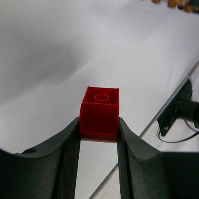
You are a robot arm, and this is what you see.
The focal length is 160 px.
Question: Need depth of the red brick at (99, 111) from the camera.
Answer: about 5.0 inches

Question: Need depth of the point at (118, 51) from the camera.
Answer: about 11.4 inches

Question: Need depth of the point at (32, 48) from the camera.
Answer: about 7.8 inches

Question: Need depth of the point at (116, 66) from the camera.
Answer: about 11.6 inches

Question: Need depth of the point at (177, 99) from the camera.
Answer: about 18.4 inches

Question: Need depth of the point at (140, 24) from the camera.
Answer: about 12.2 inches

